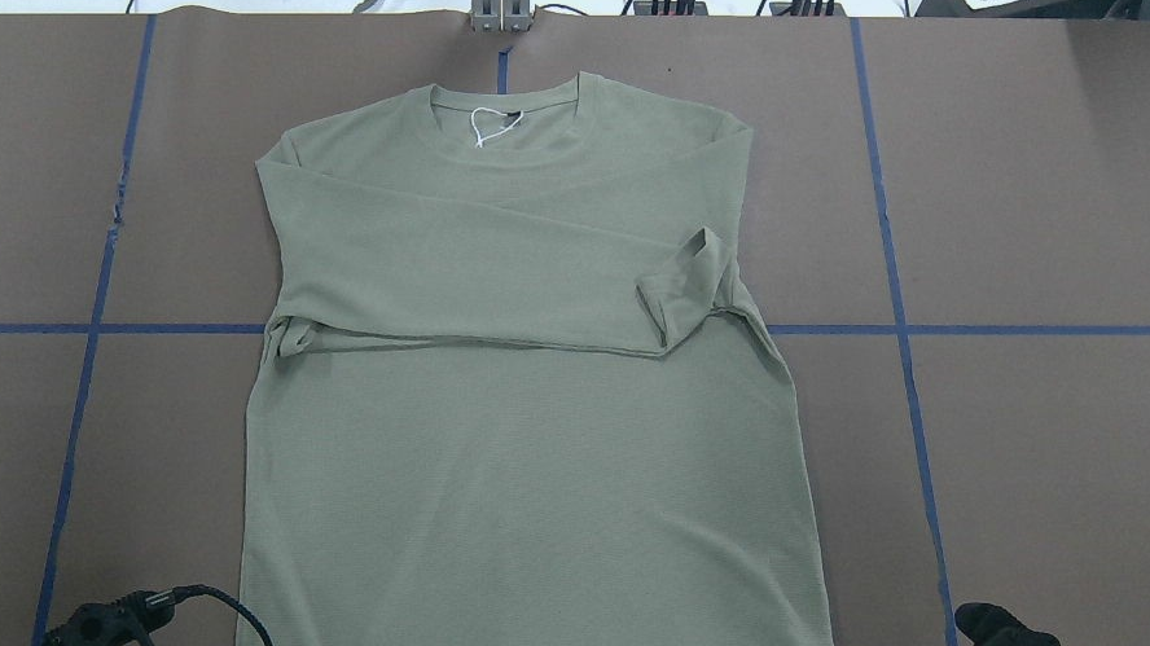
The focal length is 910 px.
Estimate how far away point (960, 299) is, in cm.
91.6
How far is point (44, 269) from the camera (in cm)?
92.7
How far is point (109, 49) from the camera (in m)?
1.022
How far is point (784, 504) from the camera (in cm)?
83.1
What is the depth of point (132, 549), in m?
0.820
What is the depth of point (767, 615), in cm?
78.9
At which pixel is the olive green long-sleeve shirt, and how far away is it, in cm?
(582, 506), 83.5 cm
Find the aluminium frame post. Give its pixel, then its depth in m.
(500, 1), 0.989 m
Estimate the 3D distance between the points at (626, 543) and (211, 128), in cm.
63.1
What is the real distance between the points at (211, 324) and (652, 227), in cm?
45.6
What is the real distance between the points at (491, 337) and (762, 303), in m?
0.276
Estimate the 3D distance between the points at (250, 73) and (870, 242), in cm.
70.1
